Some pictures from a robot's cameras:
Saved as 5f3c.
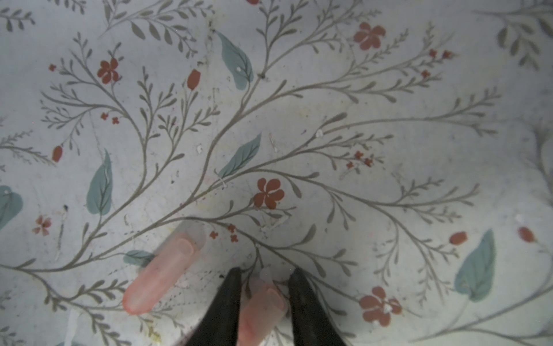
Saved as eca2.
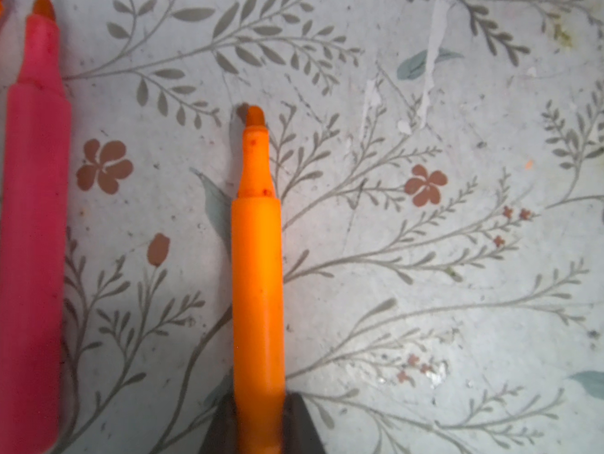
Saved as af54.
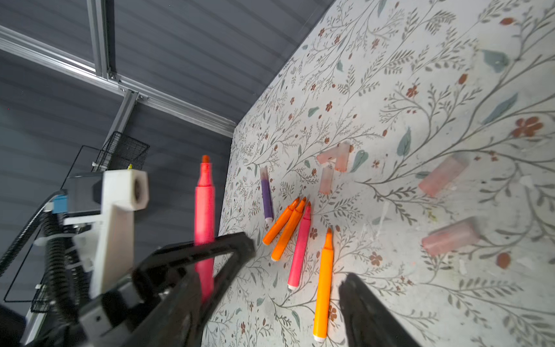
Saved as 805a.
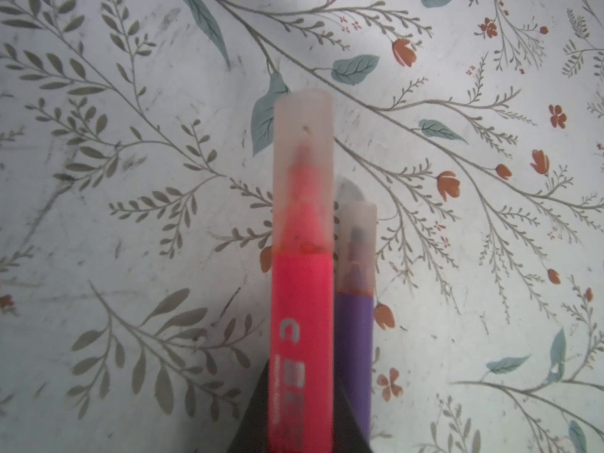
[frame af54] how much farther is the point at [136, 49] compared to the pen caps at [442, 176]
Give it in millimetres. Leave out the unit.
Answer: 416
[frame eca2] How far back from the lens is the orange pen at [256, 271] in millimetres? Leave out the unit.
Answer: 85
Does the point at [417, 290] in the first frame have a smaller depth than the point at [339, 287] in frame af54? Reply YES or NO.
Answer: YES
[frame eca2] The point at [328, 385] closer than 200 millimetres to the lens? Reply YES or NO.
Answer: YES
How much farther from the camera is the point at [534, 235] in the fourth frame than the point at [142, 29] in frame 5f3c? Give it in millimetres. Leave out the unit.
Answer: 44
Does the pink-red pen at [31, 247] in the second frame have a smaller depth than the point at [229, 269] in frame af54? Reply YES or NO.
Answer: YES
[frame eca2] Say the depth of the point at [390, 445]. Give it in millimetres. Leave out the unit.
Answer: 106
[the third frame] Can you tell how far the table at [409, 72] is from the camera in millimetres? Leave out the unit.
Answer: 260
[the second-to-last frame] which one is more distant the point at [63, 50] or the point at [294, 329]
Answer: point at [63, 50]
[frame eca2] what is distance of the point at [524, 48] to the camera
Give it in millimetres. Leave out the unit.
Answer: 121
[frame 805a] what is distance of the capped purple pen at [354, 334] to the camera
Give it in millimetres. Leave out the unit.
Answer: 99
